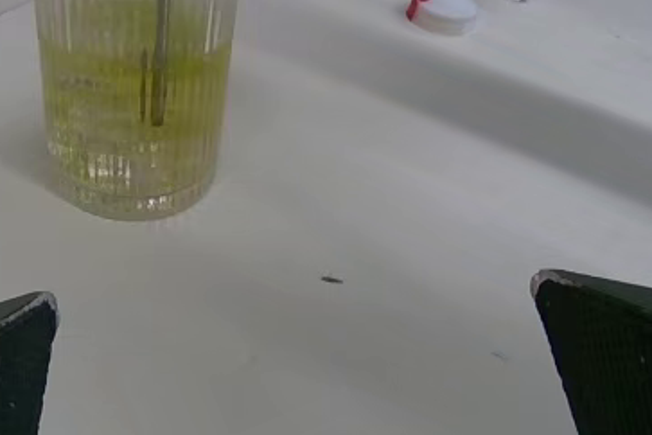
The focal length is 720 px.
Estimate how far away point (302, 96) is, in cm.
35.5
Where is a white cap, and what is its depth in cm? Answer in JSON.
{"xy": [444, 11], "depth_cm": 41.3}
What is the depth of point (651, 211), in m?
0.315
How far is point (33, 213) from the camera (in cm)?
27.8
